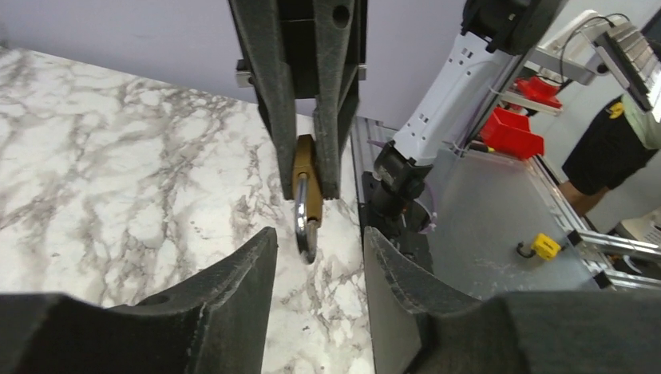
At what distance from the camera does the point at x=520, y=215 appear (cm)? ~78.4 cm
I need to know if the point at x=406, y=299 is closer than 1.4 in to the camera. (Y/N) N
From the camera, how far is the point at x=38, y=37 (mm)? ~728 mm
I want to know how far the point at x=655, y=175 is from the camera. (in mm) ~1959 mm
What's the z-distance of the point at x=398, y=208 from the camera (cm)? ~62.3 cm
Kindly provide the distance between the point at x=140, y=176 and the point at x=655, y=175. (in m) ~2.605 m
